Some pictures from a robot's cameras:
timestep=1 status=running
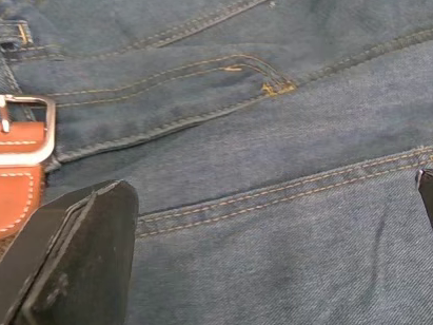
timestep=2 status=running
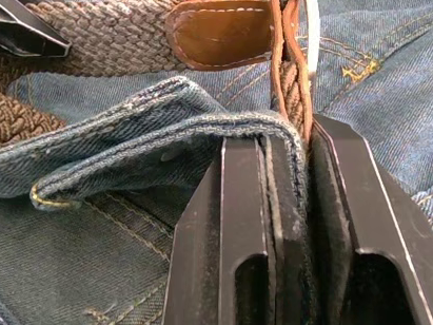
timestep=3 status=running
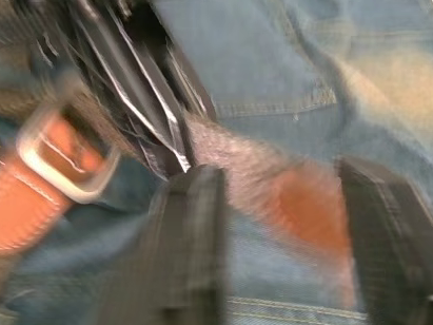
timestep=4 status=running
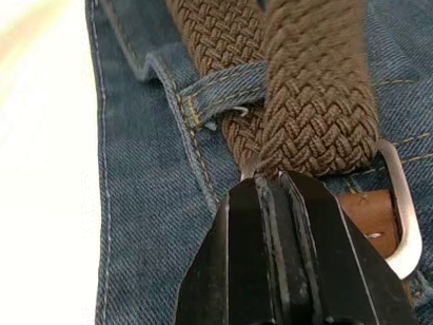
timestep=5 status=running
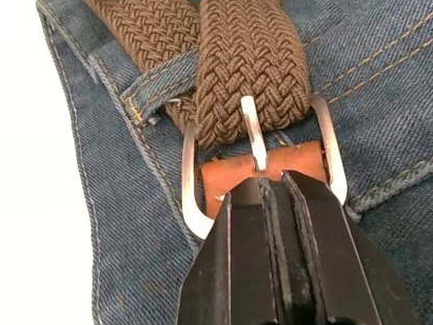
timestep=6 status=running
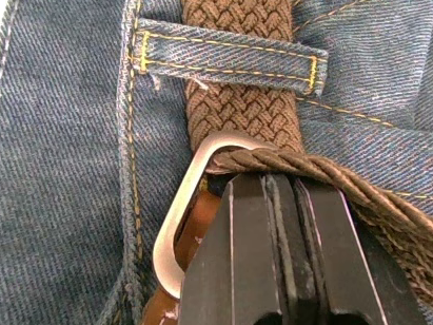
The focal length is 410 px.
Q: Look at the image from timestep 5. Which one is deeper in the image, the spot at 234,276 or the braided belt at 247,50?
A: The farther one is the braided belt at 247,50.
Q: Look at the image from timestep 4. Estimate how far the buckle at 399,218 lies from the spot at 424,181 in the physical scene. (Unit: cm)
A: approx 2.0 cm
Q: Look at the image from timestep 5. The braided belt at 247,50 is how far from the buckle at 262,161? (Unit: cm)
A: Best guess: 3.4 cm.
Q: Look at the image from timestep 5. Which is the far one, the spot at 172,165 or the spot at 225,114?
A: the spot at 172,165
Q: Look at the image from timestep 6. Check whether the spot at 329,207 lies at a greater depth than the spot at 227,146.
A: No
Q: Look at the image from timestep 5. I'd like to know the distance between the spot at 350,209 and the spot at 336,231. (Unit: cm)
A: Best guess: 3.9 cm.
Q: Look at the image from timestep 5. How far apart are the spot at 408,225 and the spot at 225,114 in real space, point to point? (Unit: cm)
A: It comes to 5.5 cm.
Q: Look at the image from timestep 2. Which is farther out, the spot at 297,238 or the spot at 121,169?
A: Probably the spot at 121,169.
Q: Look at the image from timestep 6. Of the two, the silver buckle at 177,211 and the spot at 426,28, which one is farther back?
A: The spot at 426,28 is the farther one.
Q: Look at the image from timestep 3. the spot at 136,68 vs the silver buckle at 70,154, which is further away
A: Looks like the silver buckle at 70,154.
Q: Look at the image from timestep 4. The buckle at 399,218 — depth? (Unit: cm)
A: The buckle at 399,218 sits about 8.5 cm away.
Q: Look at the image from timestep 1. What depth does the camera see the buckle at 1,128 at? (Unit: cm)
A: It's 18.4 cm away.
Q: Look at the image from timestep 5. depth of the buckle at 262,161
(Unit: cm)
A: Around 10.5 cm.
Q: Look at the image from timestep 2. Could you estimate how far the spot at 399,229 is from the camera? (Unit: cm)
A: I'd estimate 5.9 cm.
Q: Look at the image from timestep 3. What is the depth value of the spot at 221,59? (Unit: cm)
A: Looks like 31.2 cm.
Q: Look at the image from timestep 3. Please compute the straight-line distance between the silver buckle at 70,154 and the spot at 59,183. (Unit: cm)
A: It comes to 1.2 cm.
